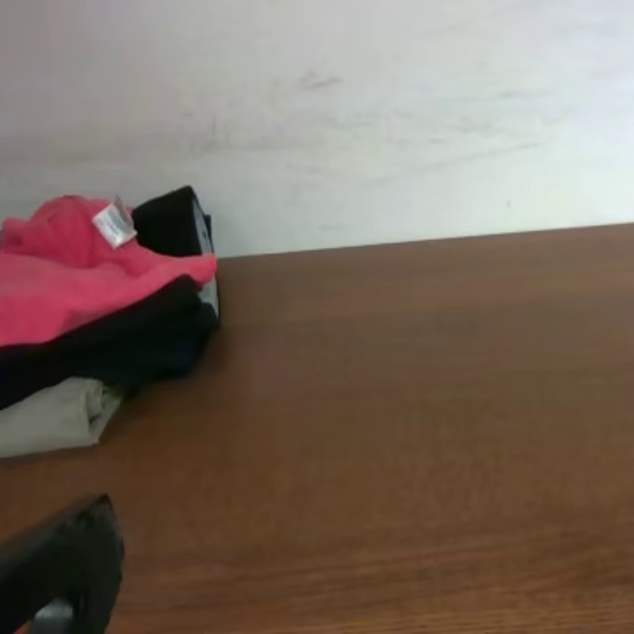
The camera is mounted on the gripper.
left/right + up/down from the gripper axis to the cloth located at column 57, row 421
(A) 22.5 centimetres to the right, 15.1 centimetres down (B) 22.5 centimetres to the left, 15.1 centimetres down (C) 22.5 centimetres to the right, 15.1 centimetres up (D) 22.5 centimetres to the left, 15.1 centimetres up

B

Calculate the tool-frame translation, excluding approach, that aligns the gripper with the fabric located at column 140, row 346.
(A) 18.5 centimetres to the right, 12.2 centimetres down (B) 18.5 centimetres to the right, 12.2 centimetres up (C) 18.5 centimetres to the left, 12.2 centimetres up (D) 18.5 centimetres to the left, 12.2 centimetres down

D

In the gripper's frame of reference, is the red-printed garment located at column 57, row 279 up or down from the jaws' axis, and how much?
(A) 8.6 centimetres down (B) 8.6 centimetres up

A

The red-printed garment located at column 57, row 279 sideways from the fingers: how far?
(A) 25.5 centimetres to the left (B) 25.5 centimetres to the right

A

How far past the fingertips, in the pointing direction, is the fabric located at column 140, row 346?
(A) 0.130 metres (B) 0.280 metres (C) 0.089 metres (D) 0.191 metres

B

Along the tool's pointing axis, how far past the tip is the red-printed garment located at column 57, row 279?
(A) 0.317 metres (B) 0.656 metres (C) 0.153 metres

A

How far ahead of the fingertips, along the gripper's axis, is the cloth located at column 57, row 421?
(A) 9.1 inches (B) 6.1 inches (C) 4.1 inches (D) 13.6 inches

A

